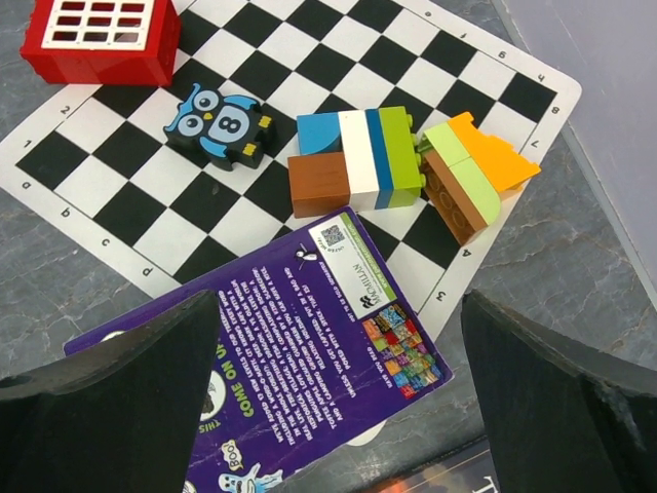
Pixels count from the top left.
Q1. So how far is the glossy purple book at [322, 349] from the flat black-and-white chequered mat at [250, 62]?
A1. Just about 238 mm.

Q2. Compare the depth of the boxy red block at [102, 41] and the glossy purple book at [322, 349]. Which is farther?
A2. The boxy red block, I'd say.

Q3. So how far away from us is the flat black-and-white chequered mat at [250, 62] in this picture?
A3. Its depth is about 360 mm.

Q4. Can you see whether the spot at [307, 344] or the spot at [27, 241] is farther from the camera?
A4. Looks like the spot at [27, 241].

Q5. Not the pixel distance, the real one: how far is the spot at [623, 221] from the boxy red block at [102, 41]?
A5. They're about 408 mm apart.

